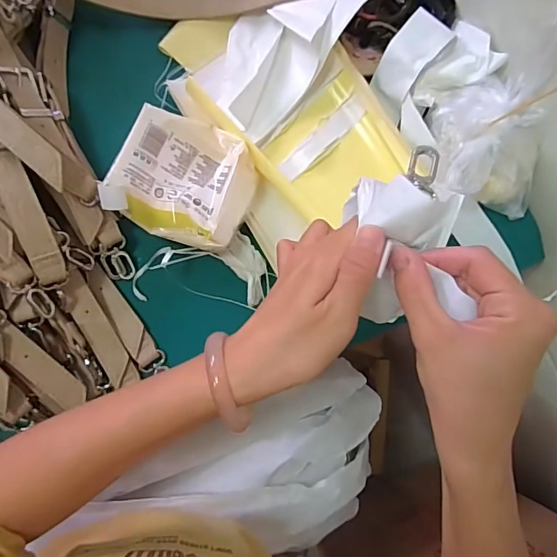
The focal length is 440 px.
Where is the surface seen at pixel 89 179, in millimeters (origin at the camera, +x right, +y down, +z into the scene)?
(-165, -87, 388)

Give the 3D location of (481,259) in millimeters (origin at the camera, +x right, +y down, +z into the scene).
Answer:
(106, -10, 232)

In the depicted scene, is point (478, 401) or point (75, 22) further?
point (75, 22)

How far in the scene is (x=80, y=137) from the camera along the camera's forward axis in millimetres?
451

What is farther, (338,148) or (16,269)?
(338,148)

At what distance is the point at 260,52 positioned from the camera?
46.8 centimetres

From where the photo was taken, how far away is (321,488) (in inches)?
18.75

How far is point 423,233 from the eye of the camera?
0.26m

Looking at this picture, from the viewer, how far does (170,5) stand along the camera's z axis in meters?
0.47

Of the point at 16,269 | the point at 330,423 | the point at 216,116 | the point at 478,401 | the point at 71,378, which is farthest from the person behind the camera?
the point at 330,423

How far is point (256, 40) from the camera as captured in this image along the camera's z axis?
1.540 feet

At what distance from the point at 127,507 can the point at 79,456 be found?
18.0 centimetres

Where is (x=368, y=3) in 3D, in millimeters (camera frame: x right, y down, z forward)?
(93, -284, 459)

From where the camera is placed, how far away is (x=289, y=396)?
47.1 centimetres

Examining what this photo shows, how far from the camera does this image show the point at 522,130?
0.41 meters

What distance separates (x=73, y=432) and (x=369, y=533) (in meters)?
0.59

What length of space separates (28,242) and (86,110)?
0.17m

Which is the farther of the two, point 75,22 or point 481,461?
point 75,22

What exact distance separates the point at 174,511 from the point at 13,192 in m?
0.32

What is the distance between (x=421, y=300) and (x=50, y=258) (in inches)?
11.63

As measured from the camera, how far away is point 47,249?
36.6 centimetres

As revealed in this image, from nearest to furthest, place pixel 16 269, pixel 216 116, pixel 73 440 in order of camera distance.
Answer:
pixel 73 440 → pixel 16 269 → pixel 216 116

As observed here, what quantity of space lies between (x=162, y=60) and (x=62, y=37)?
101 millimetres
